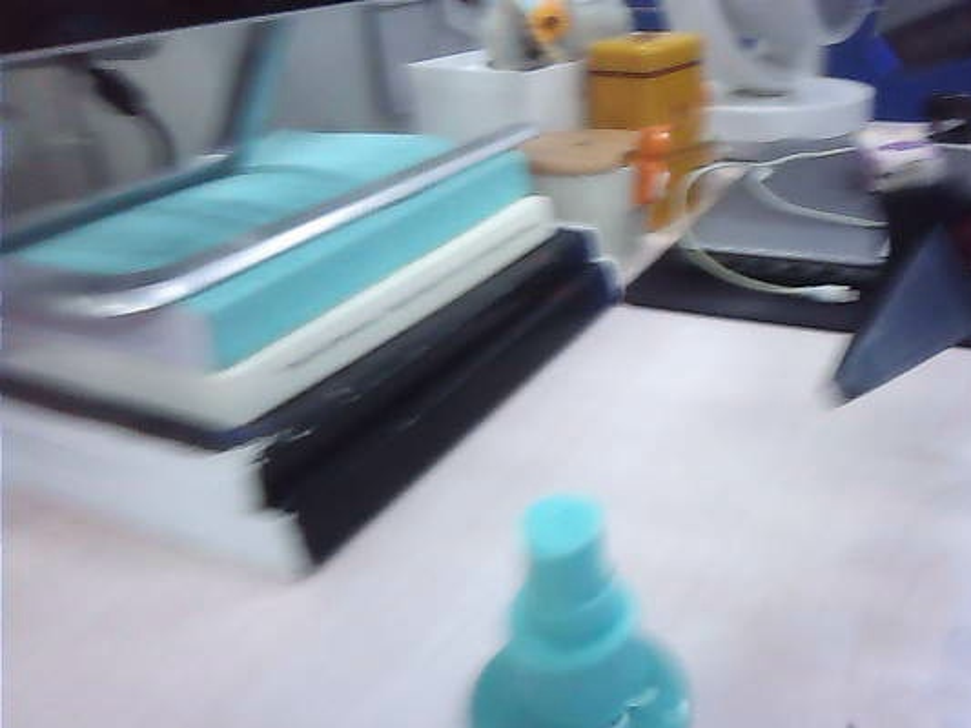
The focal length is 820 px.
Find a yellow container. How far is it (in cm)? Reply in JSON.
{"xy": [645, 80], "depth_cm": 60.8}
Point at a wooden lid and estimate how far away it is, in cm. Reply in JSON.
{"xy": [572, 153], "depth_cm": 55.5}
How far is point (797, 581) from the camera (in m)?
0.30
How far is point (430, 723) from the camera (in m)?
0.26
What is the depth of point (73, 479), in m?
0.35
